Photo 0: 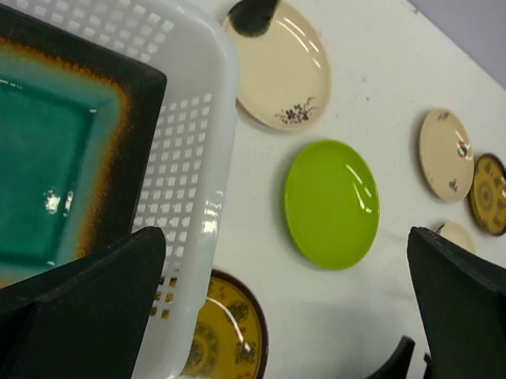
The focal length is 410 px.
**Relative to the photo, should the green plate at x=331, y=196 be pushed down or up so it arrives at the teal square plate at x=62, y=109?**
up

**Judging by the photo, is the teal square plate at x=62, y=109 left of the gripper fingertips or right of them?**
left

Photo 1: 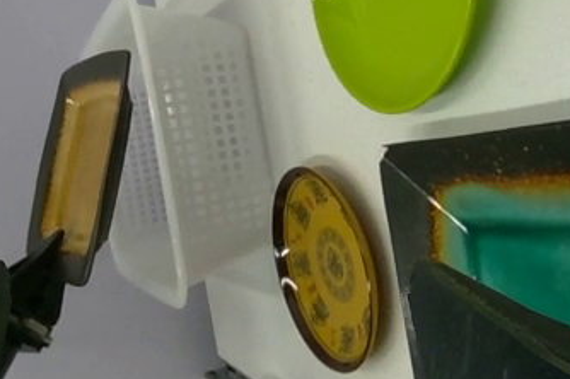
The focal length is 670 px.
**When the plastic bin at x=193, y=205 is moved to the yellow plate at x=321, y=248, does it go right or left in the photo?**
right

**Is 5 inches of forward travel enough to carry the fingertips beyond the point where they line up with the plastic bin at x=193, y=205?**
no

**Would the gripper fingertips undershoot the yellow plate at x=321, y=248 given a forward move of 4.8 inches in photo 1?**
yes

